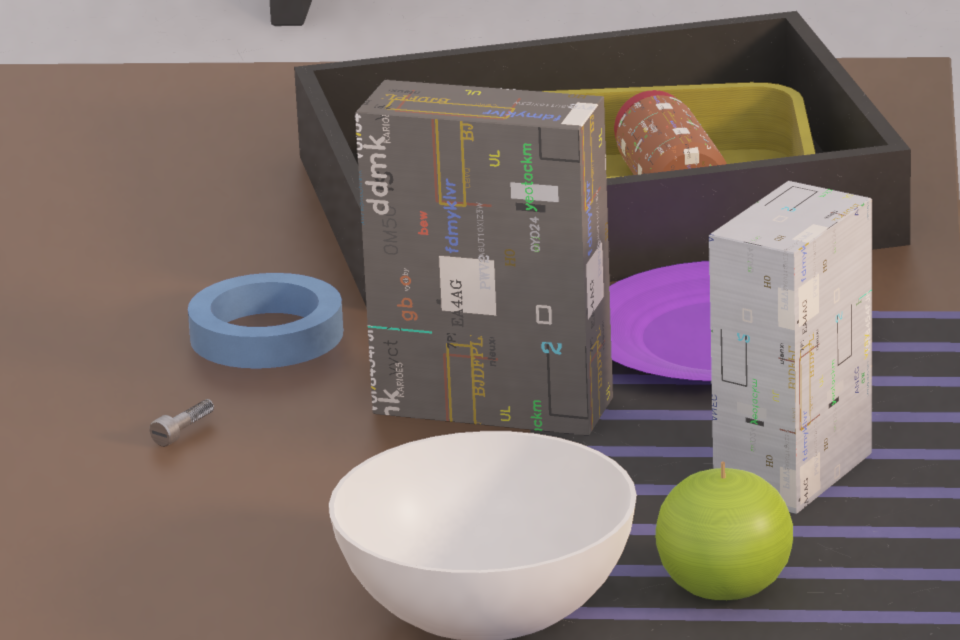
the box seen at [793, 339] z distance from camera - 2.47 meters
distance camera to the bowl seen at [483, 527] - 2.47 meters
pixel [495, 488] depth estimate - 2.48 meters
